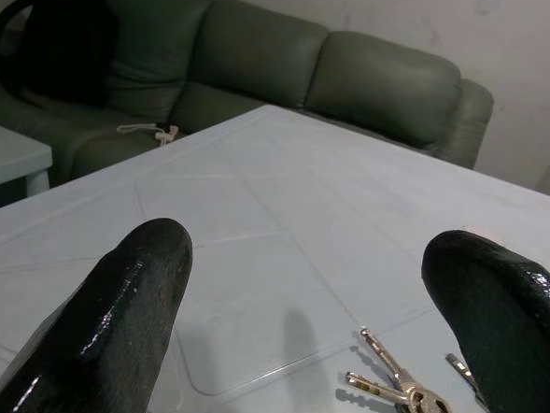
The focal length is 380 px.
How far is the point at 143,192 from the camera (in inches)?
12.50

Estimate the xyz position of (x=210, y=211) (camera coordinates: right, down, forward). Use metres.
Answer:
(-0.054, 0.005, 0.320)

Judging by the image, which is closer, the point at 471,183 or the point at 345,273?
the point at 345,273

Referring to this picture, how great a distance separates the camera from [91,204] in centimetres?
28.1

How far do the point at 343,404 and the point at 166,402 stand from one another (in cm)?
8.2

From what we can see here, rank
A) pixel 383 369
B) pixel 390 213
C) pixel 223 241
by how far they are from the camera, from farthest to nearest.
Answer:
1. pixel 390 213
2. pixel 223 241
3. pixel 383 369

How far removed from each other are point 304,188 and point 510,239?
0.271 m

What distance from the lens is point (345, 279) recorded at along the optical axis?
278 mm

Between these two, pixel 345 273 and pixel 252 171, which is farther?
pixel 252 171

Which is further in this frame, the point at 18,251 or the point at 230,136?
the point at 230,136

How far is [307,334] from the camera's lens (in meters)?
0.216

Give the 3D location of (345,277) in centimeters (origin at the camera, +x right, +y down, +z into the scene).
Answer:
(5.3, 5.3, 28.2)

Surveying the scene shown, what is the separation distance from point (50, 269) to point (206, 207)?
0.445 feet

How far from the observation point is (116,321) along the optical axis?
6.1 centimetres

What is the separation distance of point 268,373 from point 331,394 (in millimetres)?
32

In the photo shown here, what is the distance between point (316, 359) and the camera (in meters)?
0.200

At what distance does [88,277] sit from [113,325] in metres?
0.014

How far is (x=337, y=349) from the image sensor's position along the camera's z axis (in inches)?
8.28

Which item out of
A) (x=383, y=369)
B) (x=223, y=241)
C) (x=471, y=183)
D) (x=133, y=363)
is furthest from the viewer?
(x=471, y=183)

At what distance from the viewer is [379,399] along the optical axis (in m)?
0.186

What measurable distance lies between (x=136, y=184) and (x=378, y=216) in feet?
0.815

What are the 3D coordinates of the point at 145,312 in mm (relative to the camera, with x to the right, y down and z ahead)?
(-24, 20, 72)

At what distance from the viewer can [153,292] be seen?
0.249 ft
